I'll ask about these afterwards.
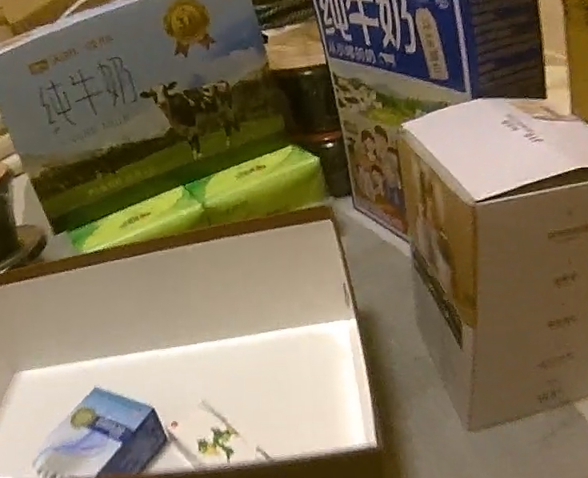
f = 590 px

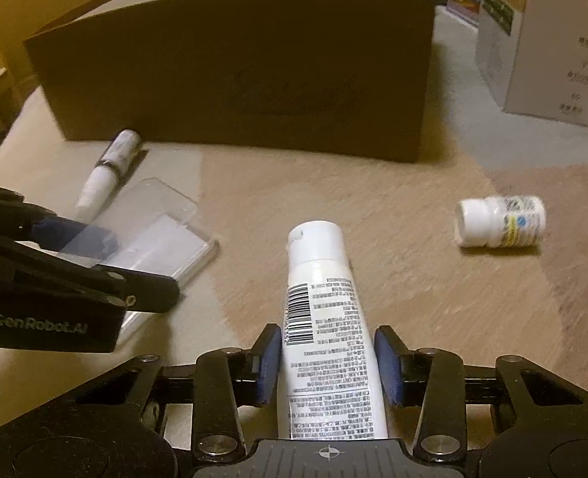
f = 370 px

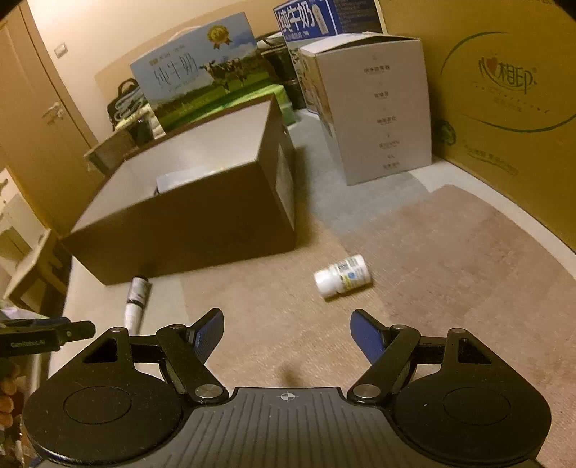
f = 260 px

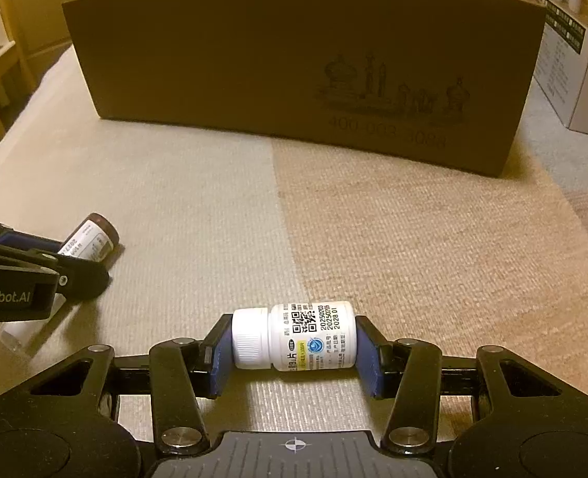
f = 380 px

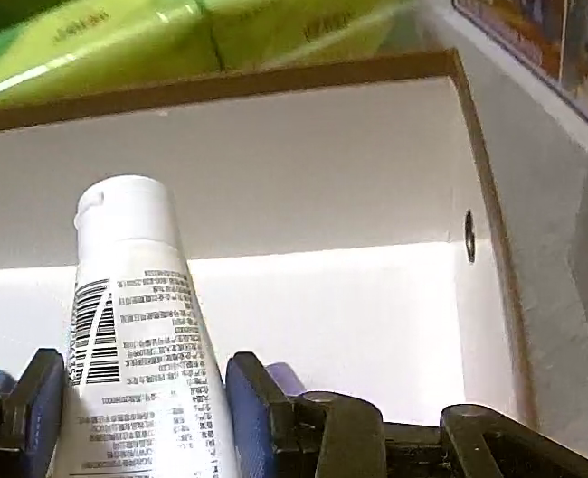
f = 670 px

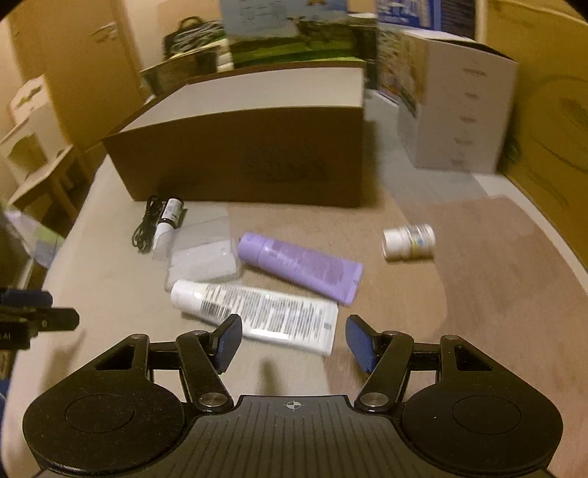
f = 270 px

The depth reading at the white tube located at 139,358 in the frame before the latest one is 13 centimeters.
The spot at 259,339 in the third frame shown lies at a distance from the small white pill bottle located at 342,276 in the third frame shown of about 10 centimeters.
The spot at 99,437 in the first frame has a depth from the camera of 40 centimeters.
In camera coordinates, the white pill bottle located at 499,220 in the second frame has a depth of 17 centimeters.
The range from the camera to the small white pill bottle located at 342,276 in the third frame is 23 centimeters.
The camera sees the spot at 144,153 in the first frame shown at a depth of 59 centimeters.
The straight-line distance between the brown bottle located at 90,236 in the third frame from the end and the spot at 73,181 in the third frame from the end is 10 centimeters.
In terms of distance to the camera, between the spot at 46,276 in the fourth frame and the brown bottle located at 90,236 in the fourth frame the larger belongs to the brown bottle located at 90,236 in the fourth frame.
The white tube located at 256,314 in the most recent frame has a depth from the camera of 21 centimeters.
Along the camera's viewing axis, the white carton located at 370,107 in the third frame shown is 27 centimeters out.
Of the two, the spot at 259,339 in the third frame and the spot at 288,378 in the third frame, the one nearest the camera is the spot at 288,378 in the third frame.
